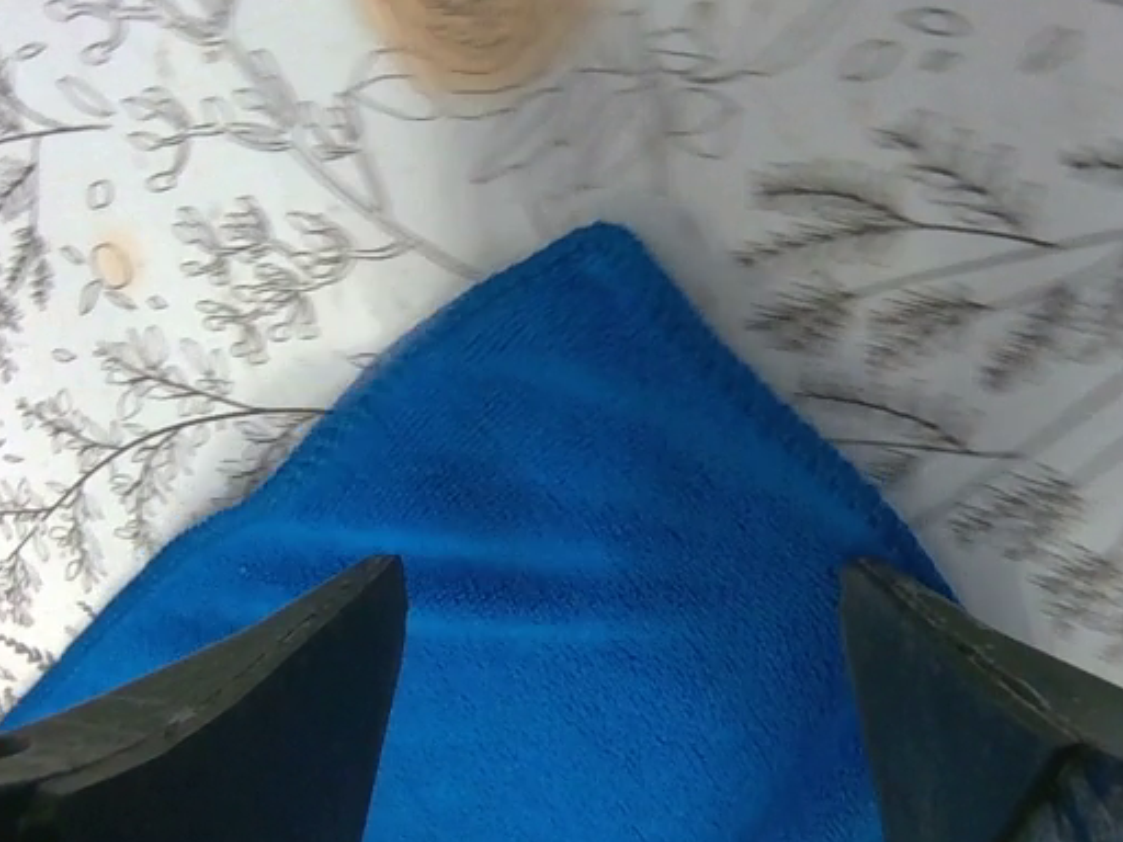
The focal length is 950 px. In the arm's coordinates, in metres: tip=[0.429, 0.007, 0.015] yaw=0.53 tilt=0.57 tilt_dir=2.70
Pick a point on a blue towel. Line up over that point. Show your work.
Blue towel: at (621, 827)
Going straight down, the gripper lands at: (647, 536)
Gap right in the image ≈ -0.005 m
Gap up in the image ≈ -0.069 m
Image right, in the arm's axes = (cos(yaw), sin(yaw)) = (cos(0.53), sin(0.53)) = (0.863, 0.506)
Image up, in the arm's axes = (-sin(yaw), cos(yaw)) = (-0.506, 0.863)
Move = gap right × image right + gap up × image up = -0.005 × (0.863, 0.506) + (-0.069) × (-0.506, 0.863) = (0.031, -0.062) m
Target = tip + move = (0.429, 0.007) + (0.031, -0.062) = (0.460, -0.055) m
Distance to move = √(0.031² + (-0.062)²) = 0.069 m
Lined up to begin with (within 0.02 m)? 0.069 ≥ 0.02, so no
